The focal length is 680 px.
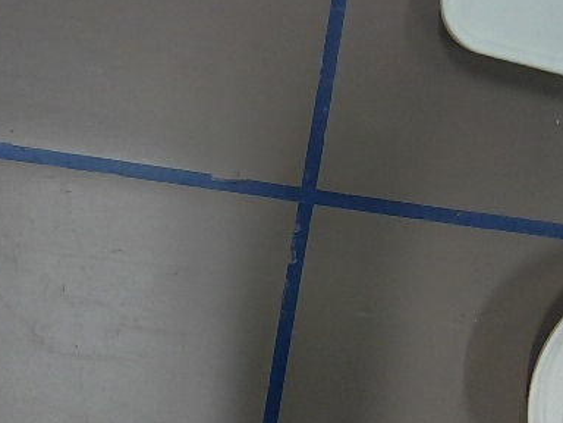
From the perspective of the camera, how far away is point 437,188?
1.508 ft

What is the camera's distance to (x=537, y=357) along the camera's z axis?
0.479m

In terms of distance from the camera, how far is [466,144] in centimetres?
45.8

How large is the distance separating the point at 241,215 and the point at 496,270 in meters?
0.175

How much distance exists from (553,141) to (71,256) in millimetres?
326

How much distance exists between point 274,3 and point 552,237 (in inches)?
9.40

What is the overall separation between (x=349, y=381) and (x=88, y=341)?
7.05 inches

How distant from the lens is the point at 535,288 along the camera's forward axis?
0.474 metres

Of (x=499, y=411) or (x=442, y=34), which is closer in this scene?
(x=442, y=34)

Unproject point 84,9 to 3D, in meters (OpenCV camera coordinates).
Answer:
(-0.125, -0.128, 0.424)

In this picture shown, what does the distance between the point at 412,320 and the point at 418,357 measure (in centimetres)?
2.6

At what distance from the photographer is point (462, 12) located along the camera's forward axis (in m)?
0.445

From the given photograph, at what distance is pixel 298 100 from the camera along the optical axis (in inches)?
17.48

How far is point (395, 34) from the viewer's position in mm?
446

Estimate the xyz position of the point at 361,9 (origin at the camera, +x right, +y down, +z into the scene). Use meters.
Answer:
(0.050, -0.129, 0.442)

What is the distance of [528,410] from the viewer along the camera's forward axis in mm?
461

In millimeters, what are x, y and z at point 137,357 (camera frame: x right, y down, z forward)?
(-97, 99, 452)

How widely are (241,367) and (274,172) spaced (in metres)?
0.134

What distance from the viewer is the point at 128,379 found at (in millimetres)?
453

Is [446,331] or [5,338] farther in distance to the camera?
[446,331]
